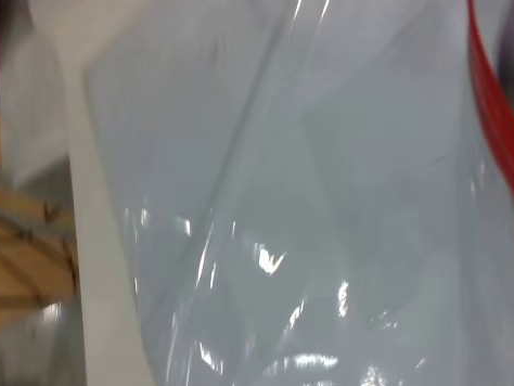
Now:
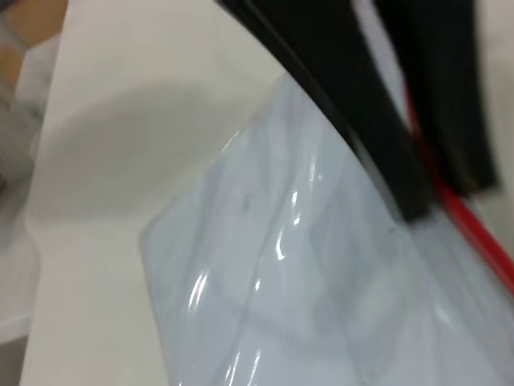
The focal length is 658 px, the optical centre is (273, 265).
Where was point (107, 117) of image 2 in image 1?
out of view
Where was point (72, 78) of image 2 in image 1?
out of view
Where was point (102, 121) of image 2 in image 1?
out of view
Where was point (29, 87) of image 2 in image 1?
out of view
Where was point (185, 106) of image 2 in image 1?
out of view
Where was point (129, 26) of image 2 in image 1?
out of view
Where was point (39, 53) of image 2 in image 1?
out of view
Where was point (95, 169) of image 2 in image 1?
out of view
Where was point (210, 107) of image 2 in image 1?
out of view
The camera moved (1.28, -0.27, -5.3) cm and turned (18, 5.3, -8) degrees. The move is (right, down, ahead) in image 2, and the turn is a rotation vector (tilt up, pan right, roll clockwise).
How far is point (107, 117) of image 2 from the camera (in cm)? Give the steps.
Same point in image 1: out of view, so can't triangulate
Depth by eye ≈ 48.6 cm
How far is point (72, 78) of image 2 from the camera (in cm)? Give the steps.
Same point in image 1: out of view, so can't triangulate
Depth by eye ≈ 54.0 cm
